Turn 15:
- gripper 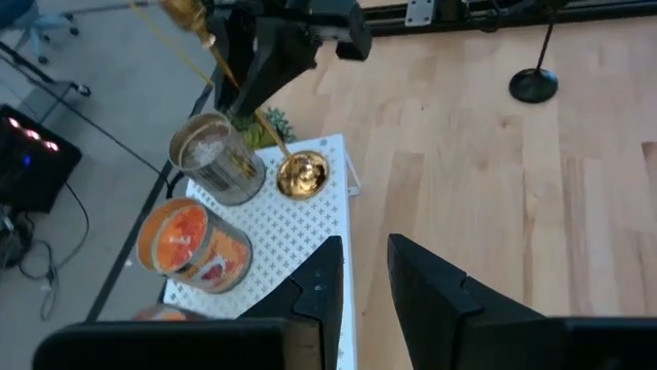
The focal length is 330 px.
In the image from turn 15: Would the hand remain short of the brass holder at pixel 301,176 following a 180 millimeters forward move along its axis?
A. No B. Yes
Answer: B
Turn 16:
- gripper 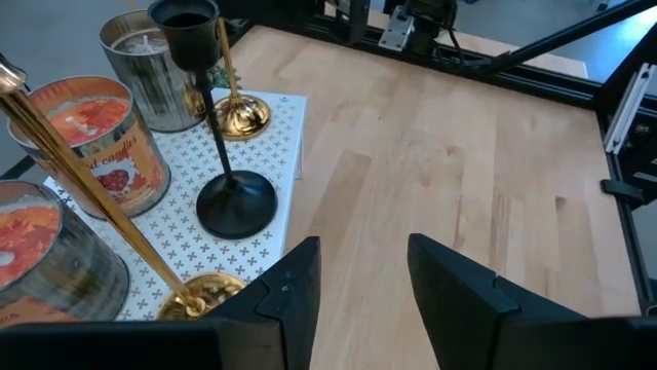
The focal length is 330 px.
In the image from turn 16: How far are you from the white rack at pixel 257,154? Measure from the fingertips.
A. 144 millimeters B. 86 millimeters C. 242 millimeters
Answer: C
